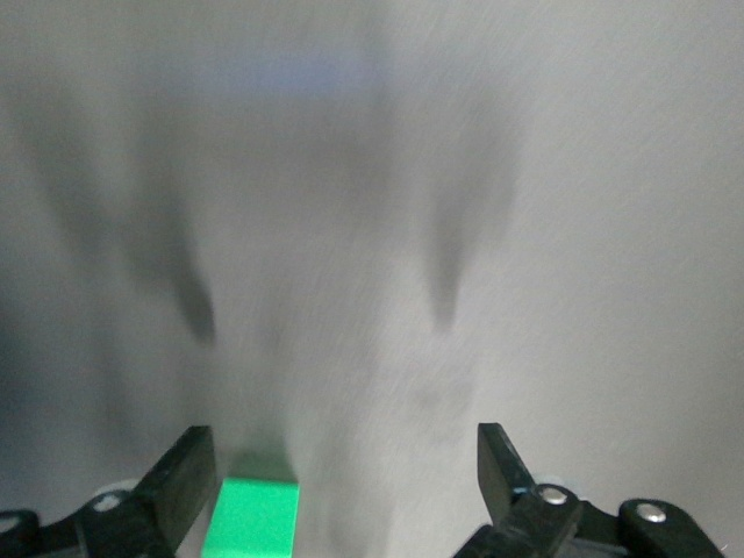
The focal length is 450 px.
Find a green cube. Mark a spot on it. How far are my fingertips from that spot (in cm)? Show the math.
Where the fingertips would meet: at (347, 454), depth ≈ 16.4 cm
Green cube: at (254, 516), depth ≈ 18.6 cm
Ahead = object depth - fingertip depth = 18.6 - 16.4 = 2.2 cm
Right of the fingertips ≈ -4.0 cm
Down from the fingertips ≈ 3.4 cm
Straight-line distance = √(ahead² + right² + down²) = √(2.2² + (-4.0)² + 3.4²) = 5.7 cm
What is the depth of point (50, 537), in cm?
10.0
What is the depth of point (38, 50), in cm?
13.0
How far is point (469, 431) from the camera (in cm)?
19.7
